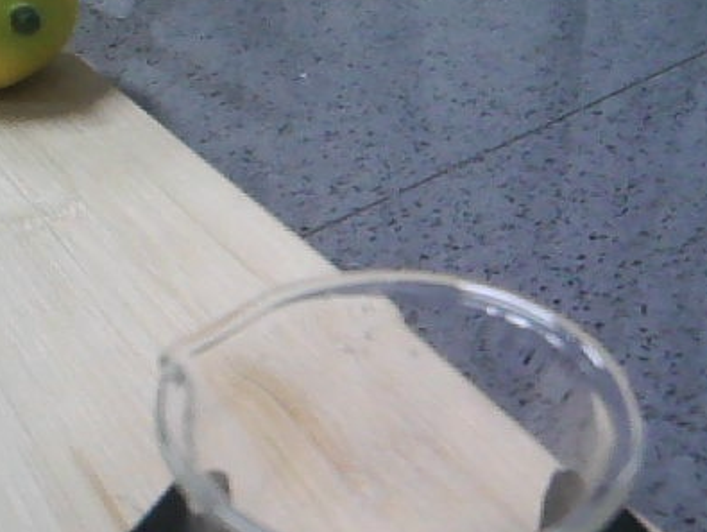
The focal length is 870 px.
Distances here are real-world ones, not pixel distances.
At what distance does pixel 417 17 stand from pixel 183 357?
244 millimetres

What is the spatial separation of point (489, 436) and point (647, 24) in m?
0.25

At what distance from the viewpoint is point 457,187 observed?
27.3cm

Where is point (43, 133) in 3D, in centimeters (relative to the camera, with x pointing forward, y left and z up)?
(28.1, 9.6, 4.1)

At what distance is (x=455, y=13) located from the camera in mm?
389

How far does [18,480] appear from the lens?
0.545 ft

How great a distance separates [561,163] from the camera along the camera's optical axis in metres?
0.28

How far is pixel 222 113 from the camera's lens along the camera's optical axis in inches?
12.81

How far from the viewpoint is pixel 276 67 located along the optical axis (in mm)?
356

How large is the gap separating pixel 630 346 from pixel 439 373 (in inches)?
1.92

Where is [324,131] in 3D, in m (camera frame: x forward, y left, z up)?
(0.309, 0.010, 0.047)

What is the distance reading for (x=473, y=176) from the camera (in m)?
0.28

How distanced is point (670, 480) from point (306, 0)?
0.30m

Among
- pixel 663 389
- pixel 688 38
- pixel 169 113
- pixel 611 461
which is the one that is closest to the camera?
pixel 611 461

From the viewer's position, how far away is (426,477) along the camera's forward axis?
0.17 m

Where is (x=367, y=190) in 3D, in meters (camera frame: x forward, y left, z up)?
(0.275, -0.005, 0.023)

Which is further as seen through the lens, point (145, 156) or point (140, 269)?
point (145, 156)

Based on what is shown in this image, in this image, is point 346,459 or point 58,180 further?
point 58,180

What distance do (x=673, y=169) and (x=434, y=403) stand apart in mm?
132

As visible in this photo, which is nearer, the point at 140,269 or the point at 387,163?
the point at 140,269

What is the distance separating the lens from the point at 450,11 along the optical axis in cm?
39.2

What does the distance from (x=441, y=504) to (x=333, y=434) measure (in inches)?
1.12

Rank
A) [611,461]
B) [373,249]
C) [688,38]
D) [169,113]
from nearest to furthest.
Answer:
[611,461]
[373,249]
[169,113]
[688,38]
